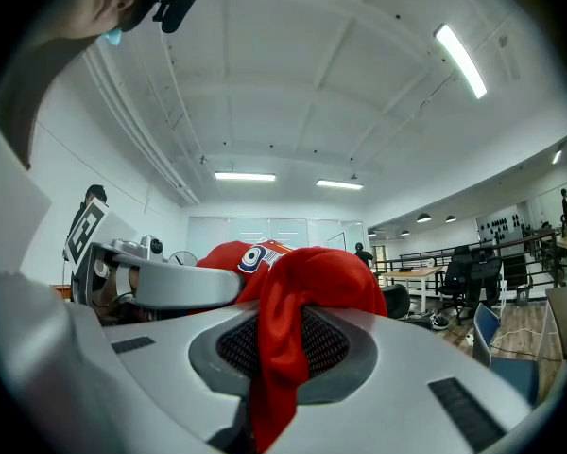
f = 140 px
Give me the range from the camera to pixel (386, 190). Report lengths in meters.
3.78
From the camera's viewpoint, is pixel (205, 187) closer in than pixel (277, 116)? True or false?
false
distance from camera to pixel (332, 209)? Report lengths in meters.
4.56
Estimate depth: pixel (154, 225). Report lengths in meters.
2.58
